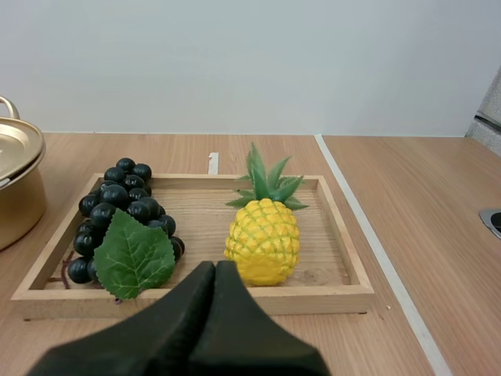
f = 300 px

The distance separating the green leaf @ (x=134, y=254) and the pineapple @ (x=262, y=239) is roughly 9.1 centimetres.
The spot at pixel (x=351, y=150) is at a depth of 45.9 centimetres.
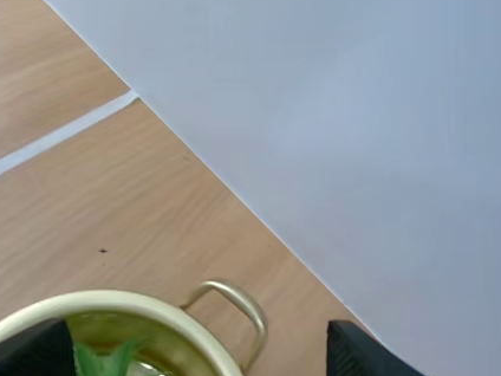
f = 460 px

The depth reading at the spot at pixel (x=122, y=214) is 36.3 centimetres.
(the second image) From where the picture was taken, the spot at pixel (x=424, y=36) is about 21.0 centimetres away.
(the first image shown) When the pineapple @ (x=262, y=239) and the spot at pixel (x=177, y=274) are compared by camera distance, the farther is the spot at pixel (x=177, y=274).
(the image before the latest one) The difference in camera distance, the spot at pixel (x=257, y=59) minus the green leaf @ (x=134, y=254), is 20.3 centimetres.
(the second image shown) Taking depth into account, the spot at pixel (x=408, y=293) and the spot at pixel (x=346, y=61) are 16.5 centimetres apart.
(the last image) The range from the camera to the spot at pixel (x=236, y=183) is 39.2 centimetres.
